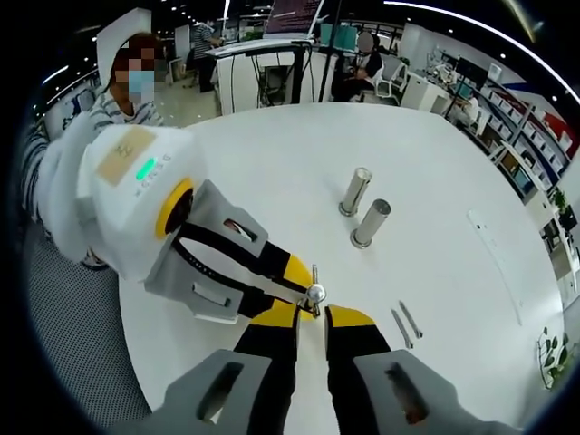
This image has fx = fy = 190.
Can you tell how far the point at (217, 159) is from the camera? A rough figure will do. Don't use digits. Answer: Eleven inches.
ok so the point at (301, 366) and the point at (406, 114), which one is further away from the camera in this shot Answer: The point at (406, 114).
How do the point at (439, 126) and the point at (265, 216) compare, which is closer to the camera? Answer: The point at (265, 216).
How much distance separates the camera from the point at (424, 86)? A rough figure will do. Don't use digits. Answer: Seventy-seven inches.
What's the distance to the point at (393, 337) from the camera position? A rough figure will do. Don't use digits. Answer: Six inches.
